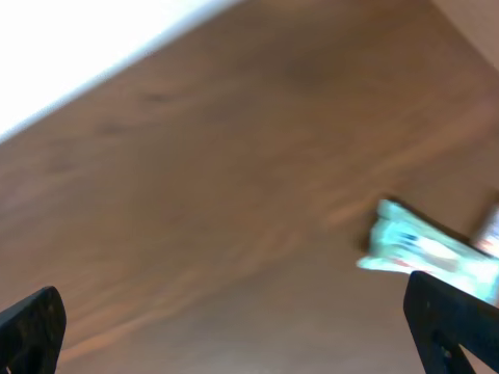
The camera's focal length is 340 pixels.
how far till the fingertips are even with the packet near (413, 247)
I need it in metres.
Roughly 0.244 m.

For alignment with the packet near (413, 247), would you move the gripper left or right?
For the packet near (413, 247), it's right.

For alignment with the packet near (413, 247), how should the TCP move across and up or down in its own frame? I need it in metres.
Move the gripper 0.211 m right and 0.149 m down.

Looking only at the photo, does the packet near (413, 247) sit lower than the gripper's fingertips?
No.

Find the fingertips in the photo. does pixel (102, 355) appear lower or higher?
In the photo, pixel (102, 355) appears lower than the fingertips.

